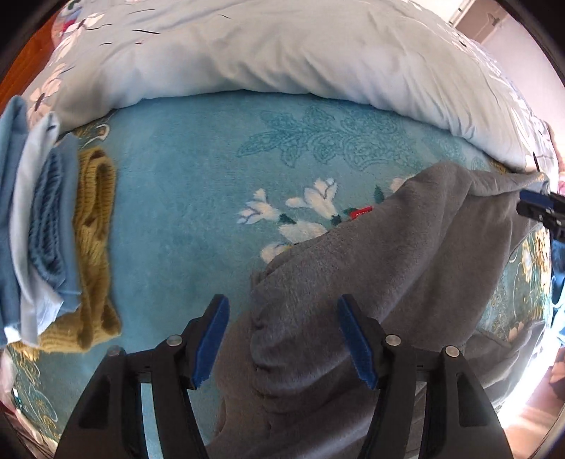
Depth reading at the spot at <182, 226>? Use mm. 158mm
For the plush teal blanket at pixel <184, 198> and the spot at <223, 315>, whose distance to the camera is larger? the plush teal blanket at pixel <184, 198>
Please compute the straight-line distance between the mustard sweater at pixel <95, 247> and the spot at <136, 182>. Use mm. 70mm
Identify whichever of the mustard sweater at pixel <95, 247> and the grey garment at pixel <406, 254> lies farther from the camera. the mustard sweater
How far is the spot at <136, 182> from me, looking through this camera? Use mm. 159mm
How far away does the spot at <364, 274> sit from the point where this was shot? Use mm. 116mm
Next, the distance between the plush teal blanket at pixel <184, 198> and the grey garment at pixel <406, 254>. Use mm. 167mm
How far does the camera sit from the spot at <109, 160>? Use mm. 157mm
